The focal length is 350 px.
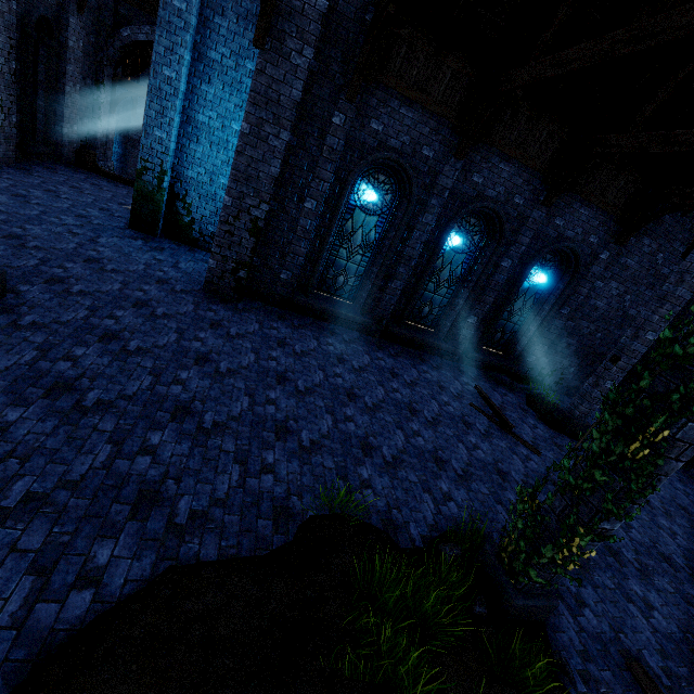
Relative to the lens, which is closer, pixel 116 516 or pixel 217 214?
pixel 116 516

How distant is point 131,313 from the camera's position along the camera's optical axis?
673cm

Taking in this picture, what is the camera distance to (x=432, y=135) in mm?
8477

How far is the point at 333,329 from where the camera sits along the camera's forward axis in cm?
1014

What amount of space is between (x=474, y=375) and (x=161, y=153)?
11654 mm

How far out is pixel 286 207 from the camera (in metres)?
8.72

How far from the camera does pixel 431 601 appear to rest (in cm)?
355

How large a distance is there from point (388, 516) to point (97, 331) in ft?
18.3

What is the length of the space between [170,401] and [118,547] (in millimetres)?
2201

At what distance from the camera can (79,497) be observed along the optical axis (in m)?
3.51

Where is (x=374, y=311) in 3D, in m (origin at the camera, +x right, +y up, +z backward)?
(0.84, 1.07, -10.49)

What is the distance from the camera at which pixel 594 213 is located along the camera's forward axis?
33.3ft

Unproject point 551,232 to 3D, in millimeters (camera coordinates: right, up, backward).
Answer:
(6010, 3364, -10203)

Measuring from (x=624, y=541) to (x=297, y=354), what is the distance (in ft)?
24.3

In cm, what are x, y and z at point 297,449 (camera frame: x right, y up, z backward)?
(-75, -156, -530)

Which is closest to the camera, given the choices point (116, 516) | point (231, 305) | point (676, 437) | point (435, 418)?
point (676, 437)

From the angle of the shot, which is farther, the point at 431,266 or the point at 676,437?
the point at 431,266

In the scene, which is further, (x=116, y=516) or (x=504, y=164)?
(x=504, y=164)

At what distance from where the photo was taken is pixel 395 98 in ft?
26.2

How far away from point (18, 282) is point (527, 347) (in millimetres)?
13328

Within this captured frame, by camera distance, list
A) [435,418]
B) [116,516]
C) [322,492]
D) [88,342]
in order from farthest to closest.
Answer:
[435,418] > [88,342] > [322,492] > [116,516]

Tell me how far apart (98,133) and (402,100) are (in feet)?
52.8

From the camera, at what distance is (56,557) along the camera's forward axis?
9.88ft
